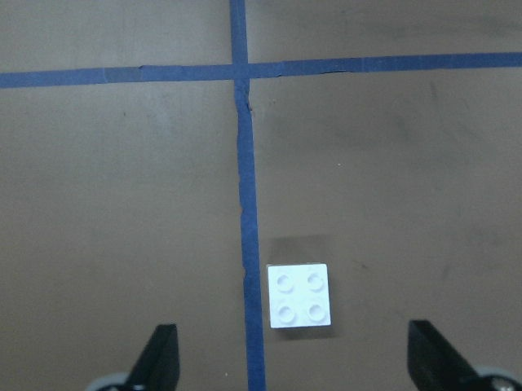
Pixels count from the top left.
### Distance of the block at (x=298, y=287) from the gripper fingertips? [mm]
43

